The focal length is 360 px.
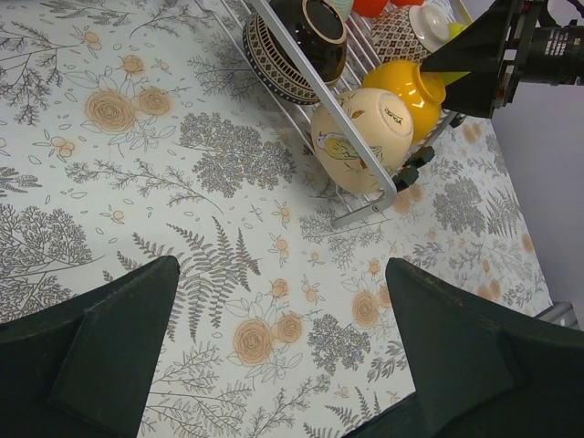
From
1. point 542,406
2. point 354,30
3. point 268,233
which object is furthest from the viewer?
point 354,30

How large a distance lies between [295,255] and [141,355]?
0.264 m

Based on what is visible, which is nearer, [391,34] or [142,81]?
[142,81]

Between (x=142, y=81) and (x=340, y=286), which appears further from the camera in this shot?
(x=340, y=286)

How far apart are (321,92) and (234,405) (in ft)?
0.922

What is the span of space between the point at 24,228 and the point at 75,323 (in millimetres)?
219

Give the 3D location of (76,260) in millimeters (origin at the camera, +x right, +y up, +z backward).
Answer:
(-154, -28, -262)

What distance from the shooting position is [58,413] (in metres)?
0.074

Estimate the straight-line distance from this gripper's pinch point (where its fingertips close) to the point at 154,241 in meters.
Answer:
0.183

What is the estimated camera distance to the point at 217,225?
0.332 metres

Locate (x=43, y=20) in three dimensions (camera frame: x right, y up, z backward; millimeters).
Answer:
(-200, 167, -293)

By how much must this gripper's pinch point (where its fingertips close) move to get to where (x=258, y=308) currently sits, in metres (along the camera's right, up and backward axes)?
(-0.023, -0.063, -0.184)

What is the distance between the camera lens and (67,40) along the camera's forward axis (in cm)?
29.9

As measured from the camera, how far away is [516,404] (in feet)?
0.222

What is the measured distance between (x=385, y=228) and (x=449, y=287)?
1.192 feet

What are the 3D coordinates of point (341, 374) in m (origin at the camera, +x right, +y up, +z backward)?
(0.058, -0.156, -0.365)

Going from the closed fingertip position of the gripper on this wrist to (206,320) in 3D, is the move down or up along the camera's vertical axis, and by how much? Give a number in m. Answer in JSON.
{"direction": "down", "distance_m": 0.066}

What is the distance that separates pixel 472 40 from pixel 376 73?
0.104m

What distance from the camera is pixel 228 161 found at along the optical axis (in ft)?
1.171

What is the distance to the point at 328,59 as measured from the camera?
13.12 inches

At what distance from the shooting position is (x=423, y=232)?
1.653ft

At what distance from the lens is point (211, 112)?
1.182ft

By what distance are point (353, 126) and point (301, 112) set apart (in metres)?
0.119

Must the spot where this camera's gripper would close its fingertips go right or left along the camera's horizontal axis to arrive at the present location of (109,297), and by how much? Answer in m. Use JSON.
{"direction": "left", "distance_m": 0.046}

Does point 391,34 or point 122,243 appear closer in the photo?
point 122,243

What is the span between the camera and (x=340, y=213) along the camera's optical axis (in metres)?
0.424

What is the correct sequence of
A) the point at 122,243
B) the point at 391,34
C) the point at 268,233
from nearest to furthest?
the point at 122,243 < the point at 268,233 < the point at 391,34
